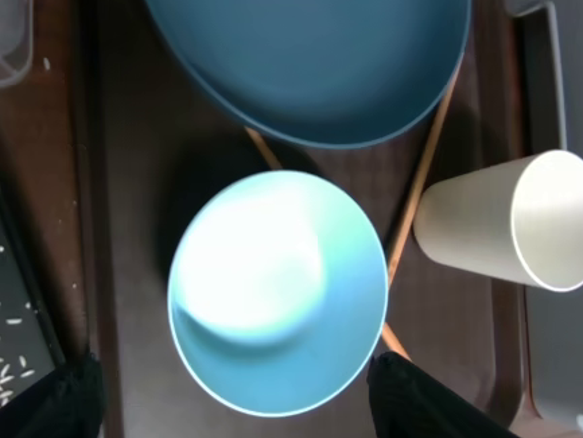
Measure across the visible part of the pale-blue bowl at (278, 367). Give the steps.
Physical size ~ 11.8 cm
Edge pixels: (278, 171), (278, 415)
Size in the image = 415 - 171 = 244 px
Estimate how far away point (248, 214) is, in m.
0.243
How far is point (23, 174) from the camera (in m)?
0.217
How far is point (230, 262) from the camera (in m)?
0.245
